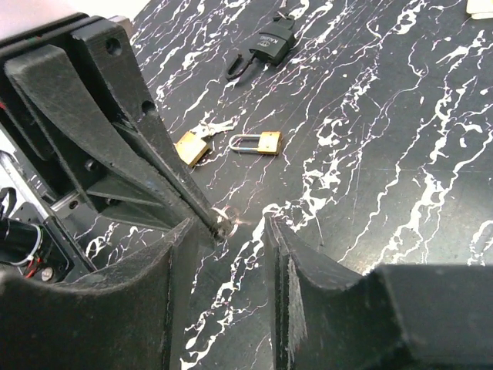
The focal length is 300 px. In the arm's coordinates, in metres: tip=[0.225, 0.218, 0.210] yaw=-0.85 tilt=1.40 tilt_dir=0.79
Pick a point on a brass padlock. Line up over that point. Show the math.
Brass padlock: at (190, 146)
Going straight down, the gripper lands at: (310, 289)
Gap right in the image ≈ -0.141 m
Gap up in the image ≈ 0.203 m
Image right, in the arm's axes = (cos(yaw), sin(yaw)) = (cos(-0.85), sin(-0.85)) = (0.660, -0.751)
Image up, in the arm's axes = (-sin(yaw), cos(yaw)) = (0.751, 0.660)
Move = gap right * image right + gap up * image up = -0.141 * (0.660, -0.751) + 0.203 * (0.751, 0.660) = (0.059, 0.240) m
Goal = tip + move = (0.225, 0.218) + (0.059, 0.240) = (0.284, 0.458) m
Length of the move = sqrt(0.059^2 + 0.240^2) = 0.247 m
Already lined up (within 0.02 m)? 0.247 >= 0.02, so no
